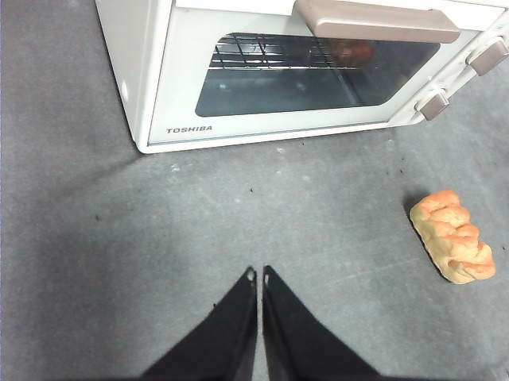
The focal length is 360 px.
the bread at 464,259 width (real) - 56 millimetres.
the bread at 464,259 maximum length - 101 millimetres.
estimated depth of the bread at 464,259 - 381 millimetres.
